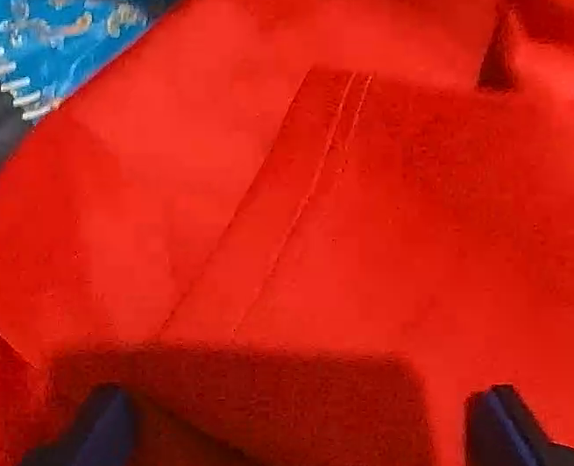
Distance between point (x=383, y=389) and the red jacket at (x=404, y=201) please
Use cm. ~4.9 cm
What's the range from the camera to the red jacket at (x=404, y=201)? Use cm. 13.6 cm or so.
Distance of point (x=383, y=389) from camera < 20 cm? Yes.
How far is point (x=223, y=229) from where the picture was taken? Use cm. It's 13.5 cm away.
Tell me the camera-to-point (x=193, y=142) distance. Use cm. 14.4 cm from the camera.
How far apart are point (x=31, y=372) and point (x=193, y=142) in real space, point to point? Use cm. ~7.4 cm
